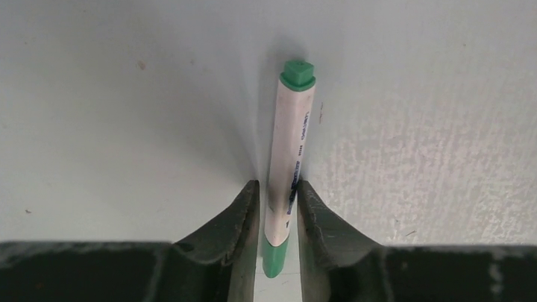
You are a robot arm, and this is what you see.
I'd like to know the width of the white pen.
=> 13 millimetres wide.
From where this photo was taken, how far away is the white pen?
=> It's about 129 millimetres away.
